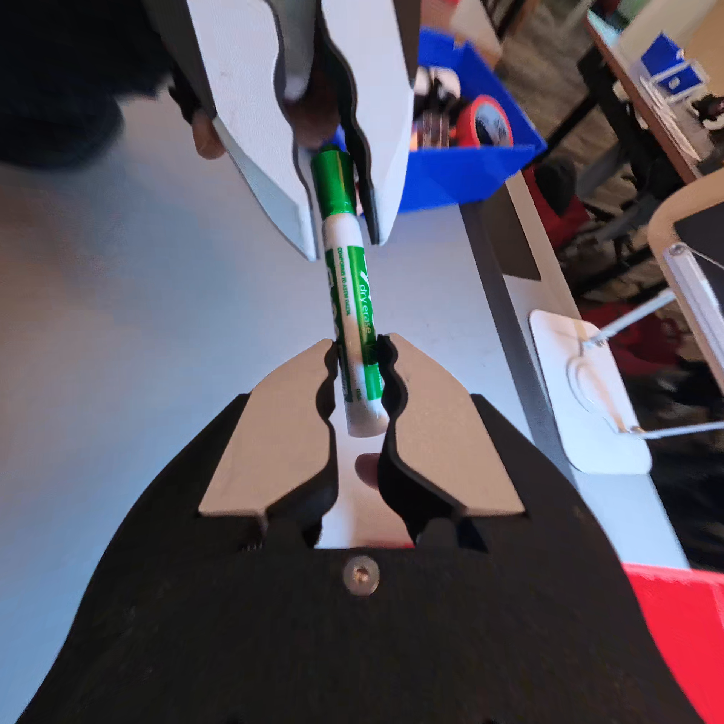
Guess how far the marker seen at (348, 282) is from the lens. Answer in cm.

Approximately 12.4cm

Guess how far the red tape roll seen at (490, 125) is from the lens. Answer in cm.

Approximately 45.2cm

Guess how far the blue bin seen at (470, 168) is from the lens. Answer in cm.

Approximately 38.4cm

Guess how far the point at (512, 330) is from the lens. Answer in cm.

Approximately 41.9cm

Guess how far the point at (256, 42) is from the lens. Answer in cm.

Approximately 10.3cm

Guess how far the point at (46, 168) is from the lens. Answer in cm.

Approximately 25.2cm

